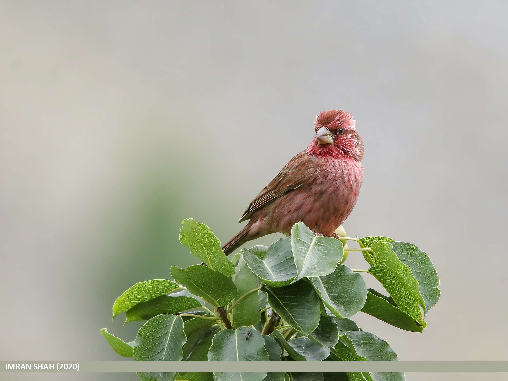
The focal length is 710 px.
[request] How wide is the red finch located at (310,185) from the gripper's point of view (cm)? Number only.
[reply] 7.1
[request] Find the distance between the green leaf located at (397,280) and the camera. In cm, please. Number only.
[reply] 44.5
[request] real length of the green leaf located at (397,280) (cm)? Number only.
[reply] 6.2
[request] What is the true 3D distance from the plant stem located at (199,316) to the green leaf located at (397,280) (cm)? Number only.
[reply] 12.6
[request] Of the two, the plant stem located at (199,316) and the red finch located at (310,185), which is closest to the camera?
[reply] plant stem
